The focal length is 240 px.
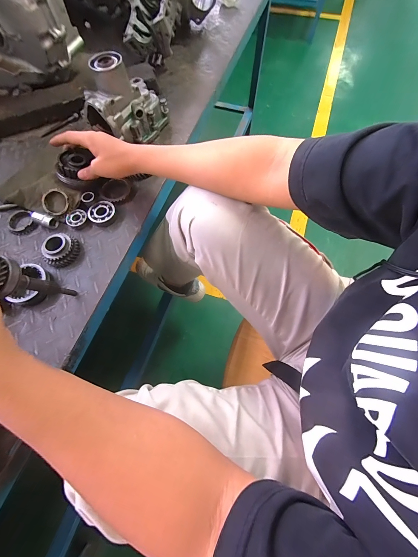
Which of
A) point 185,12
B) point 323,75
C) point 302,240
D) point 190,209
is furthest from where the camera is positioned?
point 323,75

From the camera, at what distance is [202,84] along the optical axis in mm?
659

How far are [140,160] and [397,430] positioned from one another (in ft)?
1.509

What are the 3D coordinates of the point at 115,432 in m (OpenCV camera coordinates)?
(-0.081, 0.133, 0.206)

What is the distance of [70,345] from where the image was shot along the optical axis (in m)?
0.372

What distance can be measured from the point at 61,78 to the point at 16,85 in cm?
12.2

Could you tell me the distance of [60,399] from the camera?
0.650 feet

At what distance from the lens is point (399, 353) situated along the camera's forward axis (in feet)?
0.752

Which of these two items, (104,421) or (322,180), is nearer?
(104,421)

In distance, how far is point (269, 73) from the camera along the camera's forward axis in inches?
68.05

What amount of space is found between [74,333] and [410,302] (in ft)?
1.434

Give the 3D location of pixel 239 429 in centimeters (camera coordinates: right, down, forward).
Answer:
(4.1, 20.3, 31.9)

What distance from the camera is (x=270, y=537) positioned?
17.9 centimetres

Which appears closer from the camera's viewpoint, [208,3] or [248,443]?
[248,443]

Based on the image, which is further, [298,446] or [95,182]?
[95,182]

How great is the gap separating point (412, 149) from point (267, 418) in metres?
0.361

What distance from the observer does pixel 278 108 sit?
1.646m

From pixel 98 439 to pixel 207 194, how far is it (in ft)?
1.109

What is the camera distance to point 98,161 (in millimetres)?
412

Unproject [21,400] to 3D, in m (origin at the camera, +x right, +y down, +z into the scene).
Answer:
(-0.146, 0.094, 0.185)

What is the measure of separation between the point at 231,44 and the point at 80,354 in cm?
95.8

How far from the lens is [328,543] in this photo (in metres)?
0.174

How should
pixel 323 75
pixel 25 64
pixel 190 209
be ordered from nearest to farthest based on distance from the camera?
pixel 190 209
pixel 25 64
pixel 323 75
